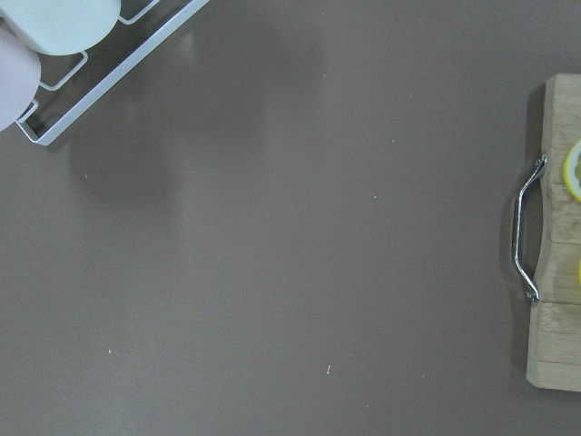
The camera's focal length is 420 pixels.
**Question:** From the camera, how far is point <536, 98>?
**Answer:** About 13.3 inches.

**Question:** What depth does the camera see point <476, 73> at?
**Answer:** About 13.5 inches.

**Question:** Find the distance between point <349, 148> and the camera.
**Answer:** About 13.8 inches.

